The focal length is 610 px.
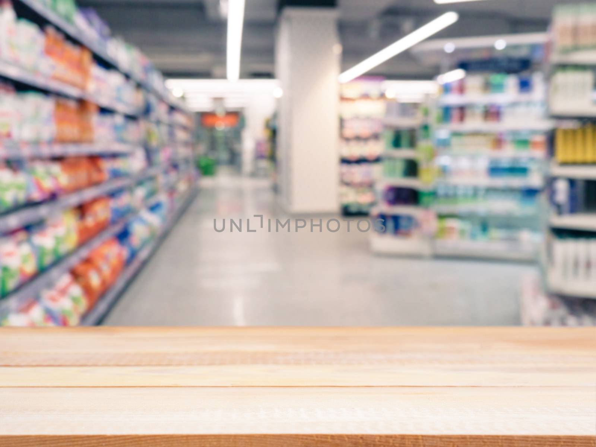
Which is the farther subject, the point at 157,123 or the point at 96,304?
the point at 157,123

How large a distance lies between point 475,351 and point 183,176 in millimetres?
10877

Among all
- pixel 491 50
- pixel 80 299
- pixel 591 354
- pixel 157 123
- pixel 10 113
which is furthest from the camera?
pixel 157 123

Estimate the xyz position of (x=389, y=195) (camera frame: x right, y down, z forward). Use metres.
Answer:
(0.98, -0.30, 6.48)

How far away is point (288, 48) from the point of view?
9.80 meters

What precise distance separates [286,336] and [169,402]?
0.43 metres

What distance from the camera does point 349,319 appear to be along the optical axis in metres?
3.94

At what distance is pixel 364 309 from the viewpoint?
4.17m

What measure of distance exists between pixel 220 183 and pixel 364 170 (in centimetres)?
1029

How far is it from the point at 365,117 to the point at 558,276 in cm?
678

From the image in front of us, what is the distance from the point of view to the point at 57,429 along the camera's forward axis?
0.87 meters

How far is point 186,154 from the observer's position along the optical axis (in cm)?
1280

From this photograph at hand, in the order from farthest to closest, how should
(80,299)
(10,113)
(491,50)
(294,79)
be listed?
(294,79) > (491,50) > (80,299) > (10,113)

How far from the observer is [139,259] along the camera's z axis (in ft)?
17.7

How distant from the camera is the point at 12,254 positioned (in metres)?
2.70

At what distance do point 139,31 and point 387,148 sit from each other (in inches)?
298

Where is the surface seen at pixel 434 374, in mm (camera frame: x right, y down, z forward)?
(244, 270, 1086)

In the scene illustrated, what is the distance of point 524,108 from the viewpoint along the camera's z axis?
6.00 m

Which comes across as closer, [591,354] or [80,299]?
[591,354]

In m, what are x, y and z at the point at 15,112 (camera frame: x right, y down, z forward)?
(-1.28, -0.50, 2.75)

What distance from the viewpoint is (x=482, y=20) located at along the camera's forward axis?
1232 centimetres

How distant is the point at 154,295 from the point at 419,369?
3777 millimetres

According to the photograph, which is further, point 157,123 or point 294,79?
point 294,79
